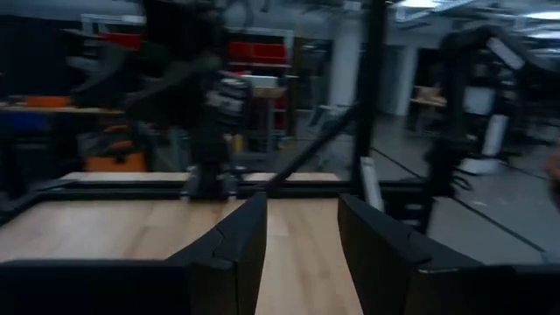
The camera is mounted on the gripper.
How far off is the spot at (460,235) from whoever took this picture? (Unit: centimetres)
221.5 cm.
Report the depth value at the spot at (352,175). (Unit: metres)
0.719 m.
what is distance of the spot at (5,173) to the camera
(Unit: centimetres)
231.5 cm.
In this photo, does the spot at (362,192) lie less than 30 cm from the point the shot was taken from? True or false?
False.
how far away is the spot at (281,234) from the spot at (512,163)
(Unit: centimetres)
489.1 cm.
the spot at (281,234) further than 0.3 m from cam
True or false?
True.
